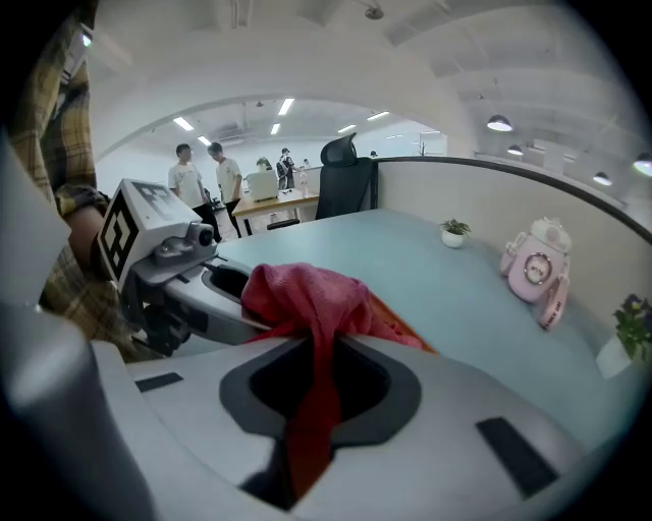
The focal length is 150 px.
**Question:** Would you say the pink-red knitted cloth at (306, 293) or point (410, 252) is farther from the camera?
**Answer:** Point (410, 252) is farther.

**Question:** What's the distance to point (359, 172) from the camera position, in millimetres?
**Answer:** It's 710 millimetres away.

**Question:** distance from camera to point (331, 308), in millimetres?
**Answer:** Maybe 101 millimetres.

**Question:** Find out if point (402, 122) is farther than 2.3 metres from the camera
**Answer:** Yes.

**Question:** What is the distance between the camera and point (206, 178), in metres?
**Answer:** 3.934 metres from the camera.

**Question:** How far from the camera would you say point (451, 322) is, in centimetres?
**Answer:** Estimated at 18.4 centimetres.

